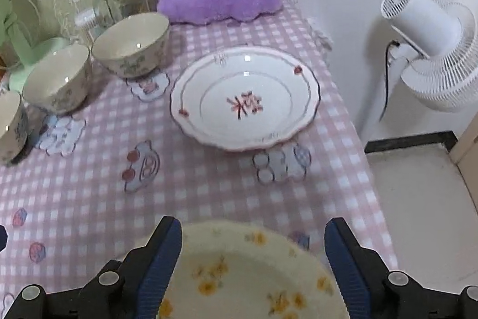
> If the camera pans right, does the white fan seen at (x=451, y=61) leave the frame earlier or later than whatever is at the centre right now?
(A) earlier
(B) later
B
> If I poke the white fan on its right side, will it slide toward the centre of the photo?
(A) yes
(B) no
A
